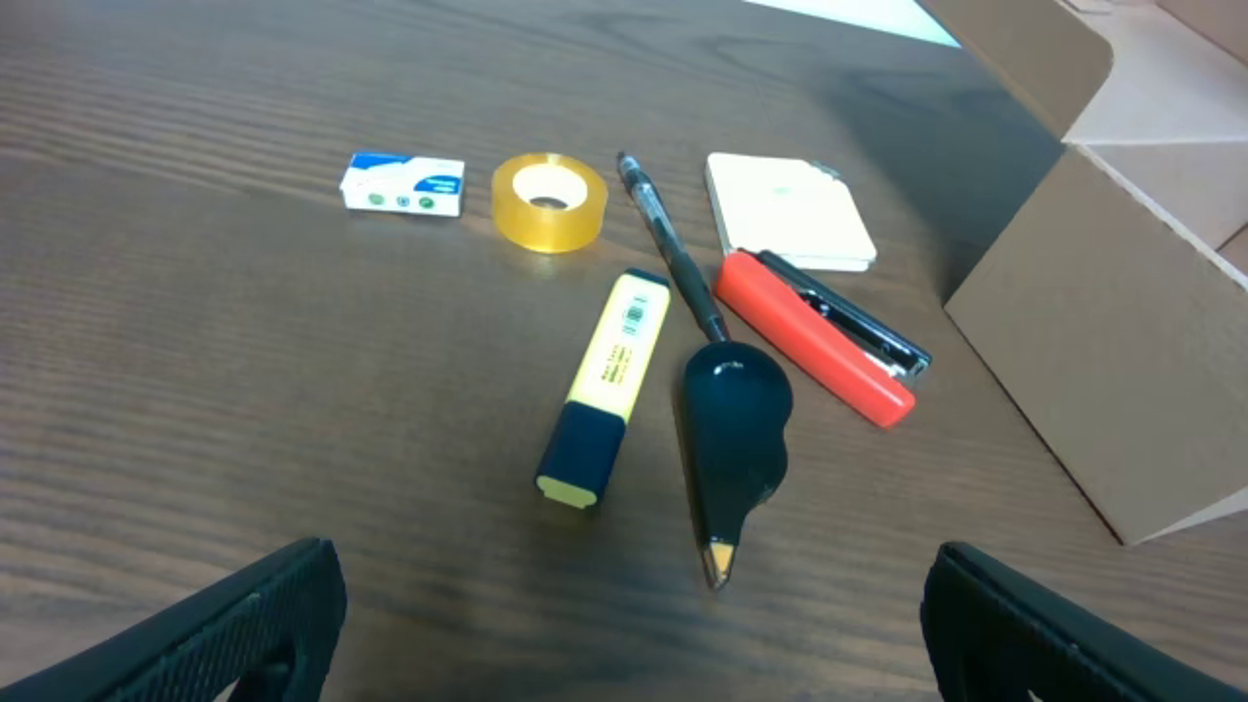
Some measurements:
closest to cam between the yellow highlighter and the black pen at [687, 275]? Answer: the yellow highlighter
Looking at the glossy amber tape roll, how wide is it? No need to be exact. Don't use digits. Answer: five centimetres
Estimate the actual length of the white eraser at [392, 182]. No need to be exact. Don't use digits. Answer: five centimetres
